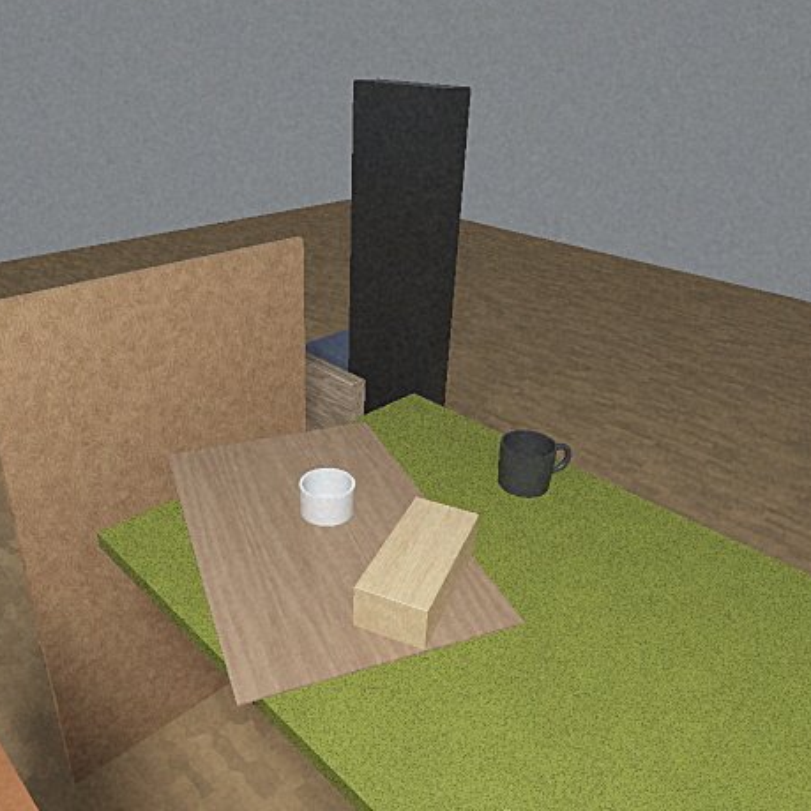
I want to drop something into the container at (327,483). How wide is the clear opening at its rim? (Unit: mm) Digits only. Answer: 70
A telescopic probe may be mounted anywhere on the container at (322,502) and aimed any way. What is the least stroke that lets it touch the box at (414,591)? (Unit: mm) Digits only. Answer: 90
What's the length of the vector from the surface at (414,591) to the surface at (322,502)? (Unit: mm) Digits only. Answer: 222
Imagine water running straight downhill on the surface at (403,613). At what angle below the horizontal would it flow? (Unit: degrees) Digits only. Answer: 89
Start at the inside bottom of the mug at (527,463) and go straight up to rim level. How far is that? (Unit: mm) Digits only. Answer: 63
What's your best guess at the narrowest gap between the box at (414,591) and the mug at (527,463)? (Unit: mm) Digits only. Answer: 150
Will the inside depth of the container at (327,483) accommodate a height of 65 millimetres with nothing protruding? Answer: No.
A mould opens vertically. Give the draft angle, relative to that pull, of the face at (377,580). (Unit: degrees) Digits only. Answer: 90
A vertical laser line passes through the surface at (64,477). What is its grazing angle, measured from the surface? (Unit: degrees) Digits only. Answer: 0
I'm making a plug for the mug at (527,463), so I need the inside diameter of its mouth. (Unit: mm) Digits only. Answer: 76
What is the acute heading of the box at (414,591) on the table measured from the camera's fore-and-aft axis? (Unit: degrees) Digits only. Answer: 20
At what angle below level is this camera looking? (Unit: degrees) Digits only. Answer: 28
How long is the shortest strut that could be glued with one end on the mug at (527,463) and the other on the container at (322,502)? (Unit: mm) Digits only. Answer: 229
